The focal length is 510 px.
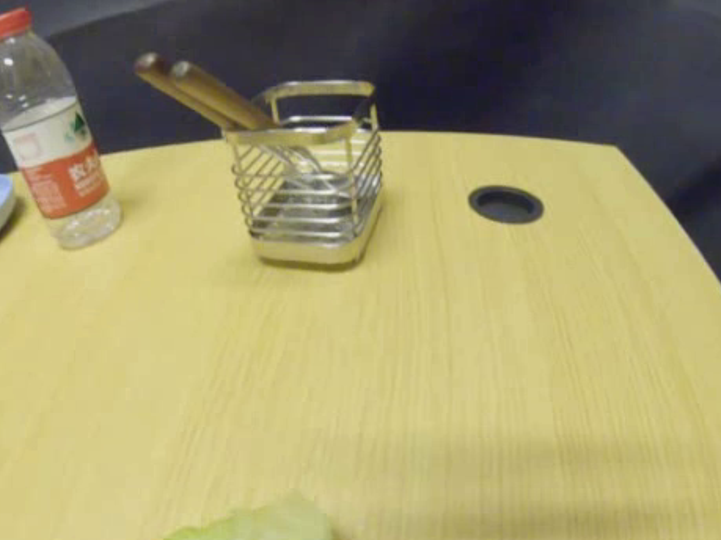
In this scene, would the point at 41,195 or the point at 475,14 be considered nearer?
the point at 41,195

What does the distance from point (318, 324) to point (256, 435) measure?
0.283 feet

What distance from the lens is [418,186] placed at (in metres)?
0.410

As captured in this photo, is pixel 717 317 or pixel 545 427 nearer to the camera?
pixel 545 427

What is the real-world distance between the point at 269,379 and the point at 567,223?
0.256 metres

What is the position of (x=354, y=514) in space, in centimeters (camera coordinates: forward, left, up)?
(17.7, 0.1, -10.9)

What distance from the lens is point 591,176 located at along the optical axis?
42.4 cm

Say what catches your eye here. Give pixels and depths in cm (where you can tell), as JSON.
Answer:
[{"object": "water bottle", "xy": [51, 138]}, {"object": "wooden table", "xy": [490, 413], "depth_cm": 22.1}, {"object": "wire basket", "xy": [310, 178]}]

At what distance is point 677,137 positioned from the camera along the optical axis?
0.600 metres

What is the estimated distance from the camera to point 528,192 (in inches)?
15.57

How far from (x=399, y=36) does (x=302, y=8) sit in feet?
0.406

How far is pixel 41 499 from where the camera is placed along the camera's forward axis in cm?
17.4

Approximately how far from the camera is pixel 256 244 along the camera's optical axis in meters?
0.318

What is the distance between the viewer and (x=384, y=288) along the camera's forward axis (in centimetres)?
30.5

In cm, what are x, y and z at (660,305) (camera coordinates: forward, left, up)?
(28.6, -19.5, -1.6)

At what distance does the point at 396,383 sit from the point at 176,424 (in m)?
0.109

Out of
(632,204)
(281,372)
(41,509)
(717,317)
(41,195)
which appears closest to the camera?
(41,509)

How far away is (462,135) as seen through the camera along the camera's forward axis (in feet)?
1.620
